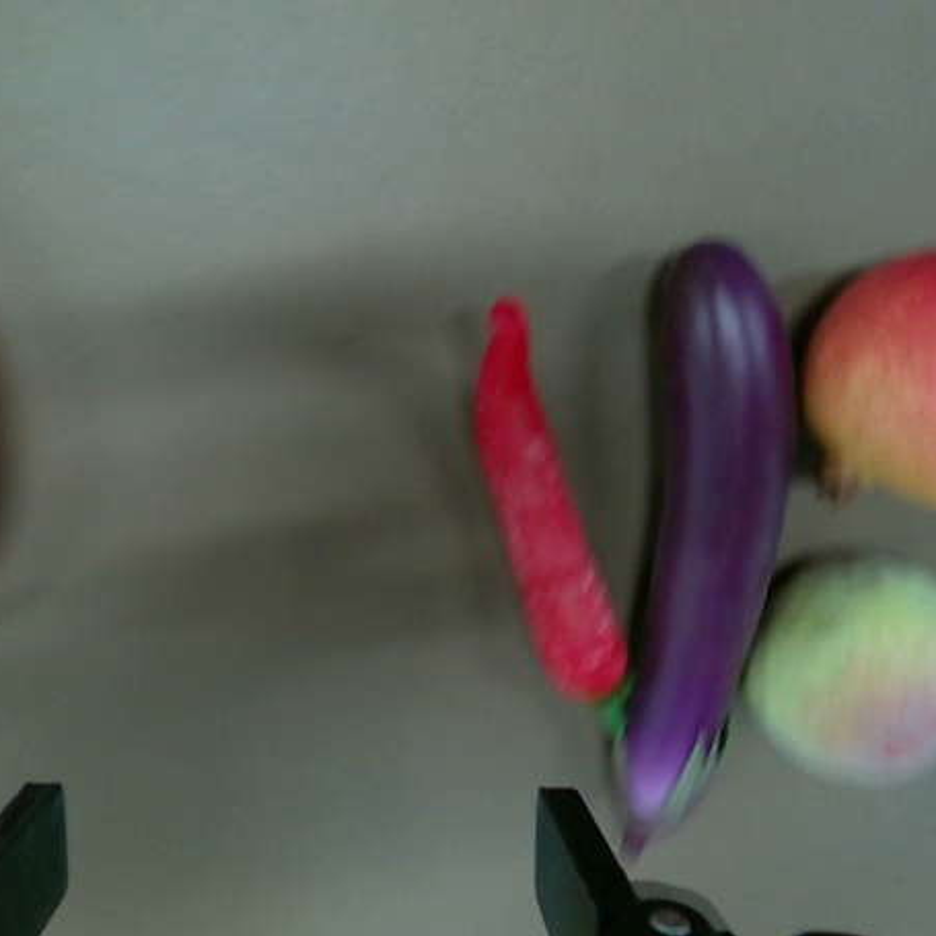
Would moving the gripper 30 cm in its pointing direction leave it still before the red chili pepper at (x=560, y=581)? no
left or right to line up w/ the red pomegranate-like fruit? Use a full sentence. Measured against the claw, the red pomegranate-like fruit lies right.
aim check on the red chili pepper, tolerance 5.1 cm no
I need to know whether the purple eggplant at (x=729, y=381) is less than 9 cm from the hand's fingertips. no
